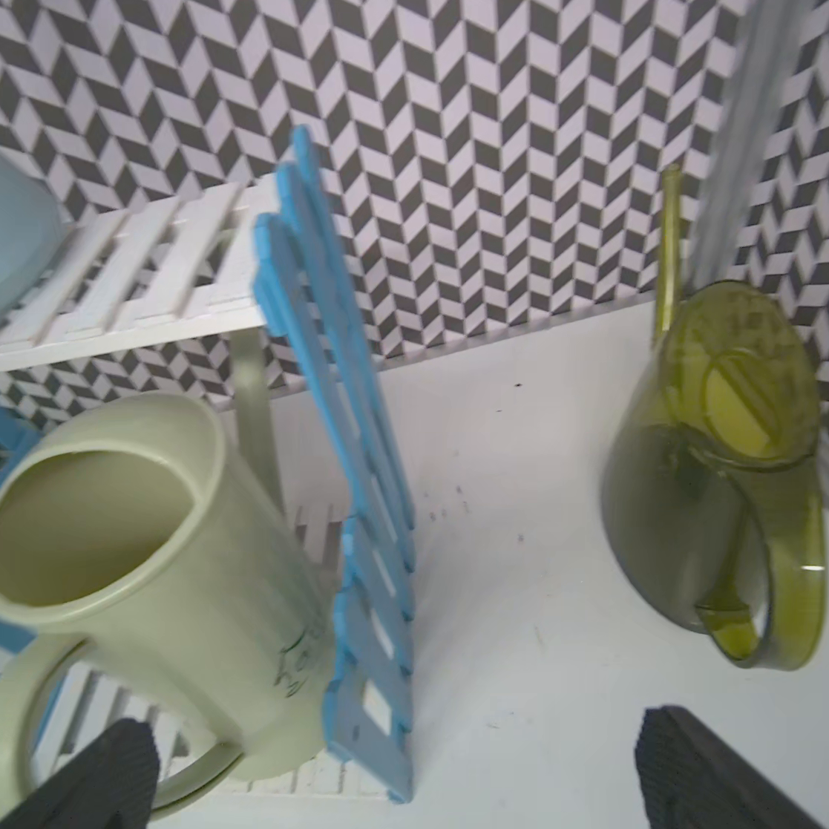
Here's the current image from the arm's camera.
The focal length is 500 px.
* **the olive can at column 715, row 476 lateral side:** right
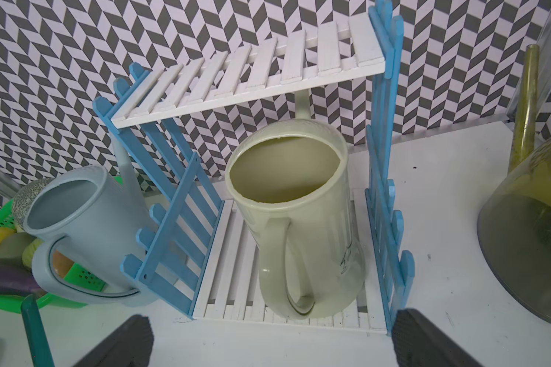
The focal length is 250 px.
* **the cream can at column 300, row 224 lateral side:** right
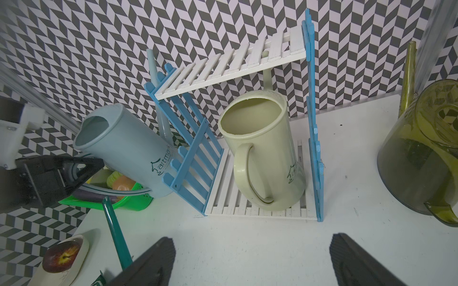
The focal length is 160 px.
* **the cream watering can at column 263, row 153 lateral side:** right
